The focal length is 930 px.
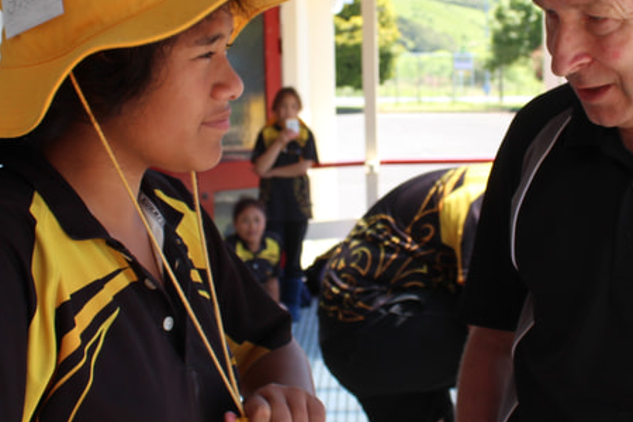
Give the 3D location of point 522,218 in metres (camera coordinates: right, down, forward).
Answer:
(0.32, 0.01, 1.44)

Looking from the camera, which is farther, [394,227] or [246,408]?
[394,227]

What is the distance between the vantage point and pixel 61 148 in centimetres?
119

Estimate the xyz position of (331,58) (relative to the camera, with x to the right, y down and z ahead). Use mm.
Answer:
(181, -1852, 11200)

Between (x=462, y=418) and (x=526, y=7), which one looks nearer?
(x=462, y=418)

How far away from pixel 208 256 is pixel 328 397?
3.43 metres

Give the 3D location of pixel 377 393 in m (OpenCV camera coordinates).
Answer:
(0.17, 0.49, 2.55)

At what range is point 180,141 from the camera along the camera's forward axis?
120cm

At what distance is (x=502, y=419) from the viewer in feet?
5.04

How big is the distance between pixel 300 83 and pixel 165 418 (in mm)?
9028

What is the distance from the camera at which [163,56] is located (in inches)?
45.3

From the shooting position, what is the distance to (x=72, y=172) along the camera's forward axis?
1183 millimetres

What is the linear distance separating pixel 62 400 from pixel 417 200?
1691 mm

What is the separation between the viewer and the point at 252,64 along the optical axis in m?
8.77

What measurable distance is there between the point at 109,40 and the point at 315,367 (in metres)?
4.33

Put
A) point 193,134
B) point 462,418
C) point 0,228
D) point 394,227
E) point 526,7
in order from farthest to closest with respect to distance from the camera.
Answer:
point 526,7 → point 394,227 → point 462,418 → point 193,134 → point 0,228

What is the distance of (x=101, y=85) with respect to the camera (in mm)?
1144

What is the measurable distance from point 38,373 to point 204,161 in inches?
14.5

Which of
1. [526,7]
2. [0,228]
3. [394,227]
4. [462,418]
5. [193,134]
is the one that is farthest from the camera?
[526,7]

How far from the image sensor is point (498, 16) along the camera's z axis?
5958 centimetres

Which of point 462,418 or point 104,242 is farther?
point 462,418

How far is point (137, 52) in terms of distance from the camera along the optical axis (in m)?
1.13

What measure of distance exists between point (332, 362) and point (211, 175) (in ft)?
17.3
